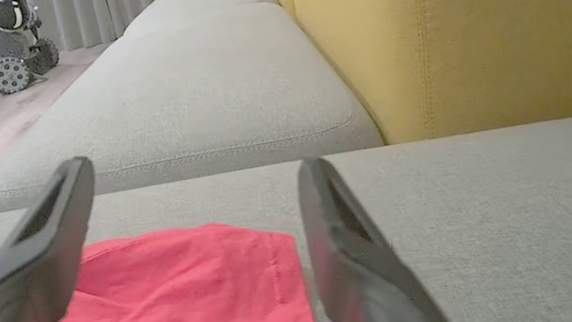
Looking at this photo, what's the depth of pixel (276, 229)?
a. 10.0 centimeters
b. 19.3 centimeters
c. 5.2 centimeters
d. 37.4 centimeters
d
Report the point-to-point distance between pixel (145, 126) and pixel (276, 229).
a. 26.6 centimeters
b. 57.0 centimeters
c. 38.9 centimeters
d. 18.2 centimeters
c
How much distance separates the camera from pixel (145, 126)?
a. 33.3 centimeters
b. 70.3 centimeters
b
depth of pixel (437, 111) relative to pixel (383, 279), how much more
a. 25.2 centimeters
b. 54.2 centimeters
b
Depth to pixel (411, 317), please.
a. 3.6 centimeters
b. 5.2 centimeters
c. 7.5 centimeters
d. 10.9 centimeters
c
